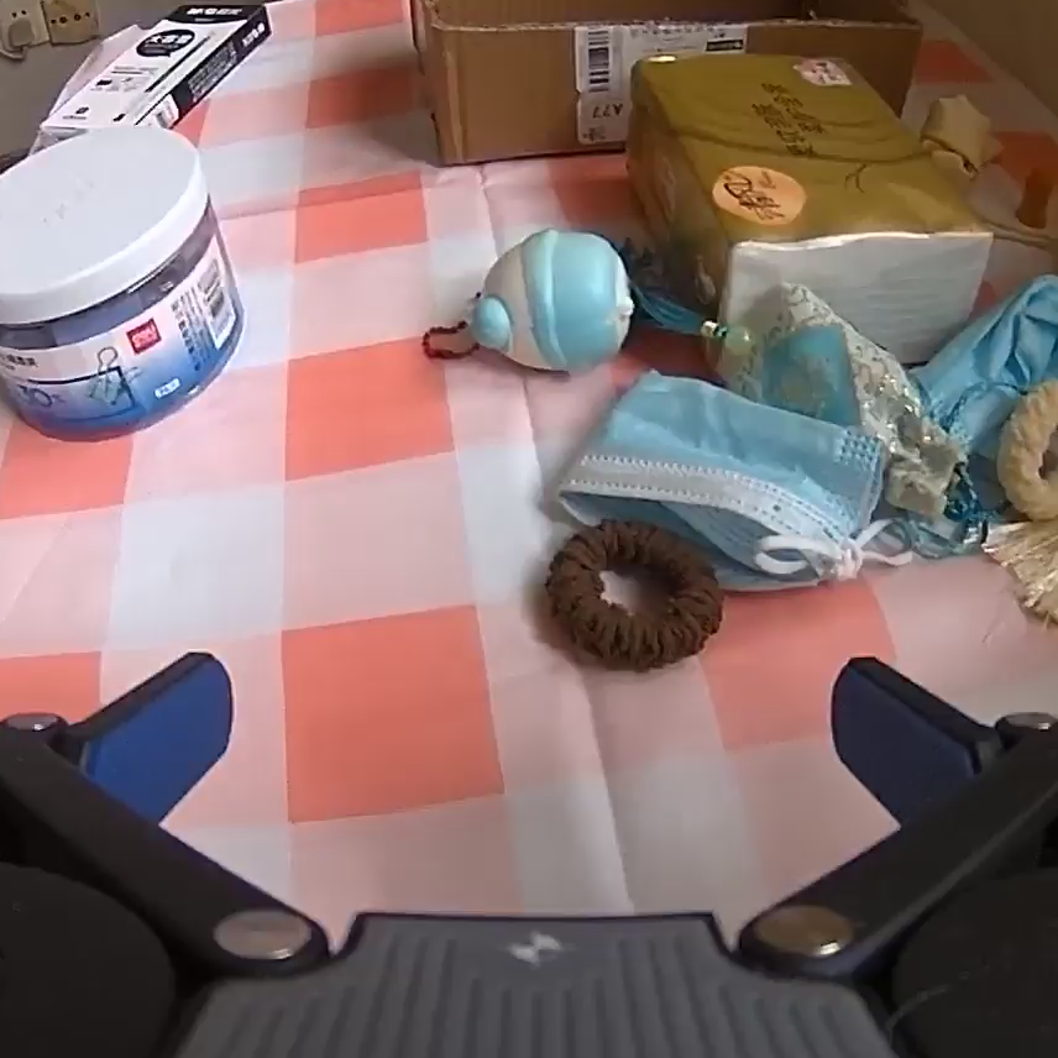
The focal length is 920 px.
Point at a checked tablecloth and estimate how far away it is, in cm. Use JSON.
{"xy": [360, 429], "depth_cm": 30.0}
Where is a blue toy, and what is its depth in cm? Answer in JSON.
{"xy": [556, 319], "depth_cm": 28.6}
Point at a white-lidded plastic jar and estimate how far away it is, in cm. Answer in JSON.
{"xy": [98, 282], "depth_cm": 25.9}
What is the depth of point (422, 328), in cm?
33.0
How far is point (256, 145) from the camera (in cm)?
42.6
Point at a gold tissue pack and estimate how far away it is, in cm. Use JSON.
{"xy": [791, 194], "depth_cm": 27.8}
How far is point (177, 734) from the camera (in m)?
0.116
